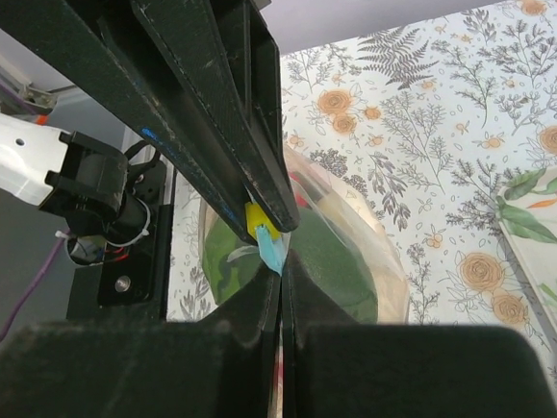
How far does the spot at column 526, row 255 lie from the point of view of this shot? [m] Somewhere near 0.357 meters.
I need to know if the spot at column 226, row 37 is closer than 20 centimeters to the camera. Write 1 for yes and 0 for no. 1
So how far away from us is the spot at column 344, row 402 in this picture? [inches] Depth: 1.2 inches.
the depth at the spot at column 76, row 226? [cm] Around 39.5 centimeters.
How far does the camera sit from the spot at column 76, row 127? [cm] Looks like 61.9 centimeters.
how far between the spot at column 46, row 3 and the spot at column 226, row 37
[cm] Estimated: 5.4 centimeters.
